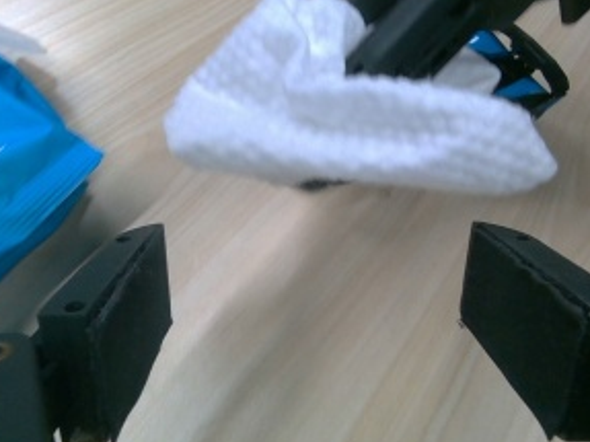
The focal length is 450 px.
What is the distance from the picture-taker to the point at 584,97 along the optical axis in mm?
269

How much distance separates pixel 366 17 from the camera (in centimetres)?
12.2

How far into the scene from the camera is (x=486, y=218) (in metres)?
0.212

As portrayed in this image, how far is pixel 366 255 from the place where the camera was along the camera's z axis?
194 millimetres

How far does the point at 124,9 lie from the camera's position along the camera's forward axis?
26.7cm

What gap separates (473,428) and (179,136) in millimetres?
143

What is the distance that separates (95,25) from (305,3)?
0.649 feet

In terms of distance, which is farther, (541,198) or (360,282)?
(541,198)

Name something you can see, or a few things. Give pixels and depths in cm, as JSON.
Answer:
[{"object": "white wipe", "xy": [373, 132], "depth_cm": 9.3}]

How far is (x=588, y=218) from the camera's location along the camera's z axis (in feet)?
0.721

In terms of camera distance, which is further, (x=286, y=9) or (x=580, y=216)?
(x=580, y=216)

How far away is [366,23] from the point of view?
12.3 centimetres

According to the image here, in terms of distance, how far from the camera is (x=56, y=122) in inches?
6.28

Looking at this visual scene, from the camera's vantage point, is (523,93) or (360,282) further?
(523,93)

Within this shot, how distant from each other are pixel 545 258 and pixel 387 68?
0.190ft

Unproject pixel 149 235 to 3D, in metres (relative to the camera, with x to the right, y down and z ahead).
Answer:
(-0.031, 0.003, 0.094)

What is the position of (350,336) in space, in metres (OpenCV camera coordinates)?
(0.021, 0.045, 0.174)

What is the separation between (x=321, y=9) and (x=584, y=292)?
0.084m
